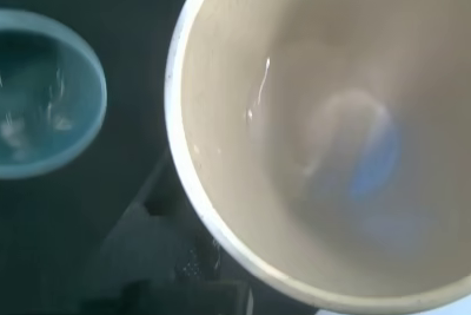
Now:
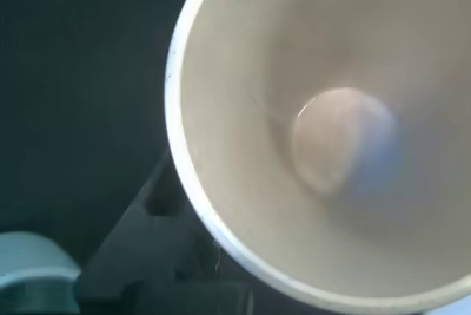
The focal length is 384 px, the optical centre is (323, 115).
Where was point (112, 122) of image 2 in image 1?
out of view
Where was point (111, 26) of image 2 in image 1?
out of view
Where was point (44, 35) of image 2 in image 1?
out of view
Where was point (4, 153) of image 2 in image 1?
out of view
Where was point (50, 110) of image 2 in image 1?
out of view
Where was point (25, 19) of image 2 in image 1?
out of view
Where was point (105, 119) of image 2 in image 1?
out of view
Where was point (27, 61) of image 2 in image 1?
out of view
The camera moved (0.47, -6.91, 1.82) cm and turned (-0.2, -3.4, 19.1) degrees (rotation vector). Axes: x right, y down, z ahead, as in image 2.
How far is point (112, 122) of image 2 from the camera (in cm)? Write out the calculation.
Same point in image 1: out of view, so can't triangulate
Depth by eye ~ 27.4 cm
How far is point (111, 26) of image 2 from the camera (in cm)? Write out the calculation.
Same point in image 1: out of view, so can't triangulate
Depth by eye ~ 27.3 cm
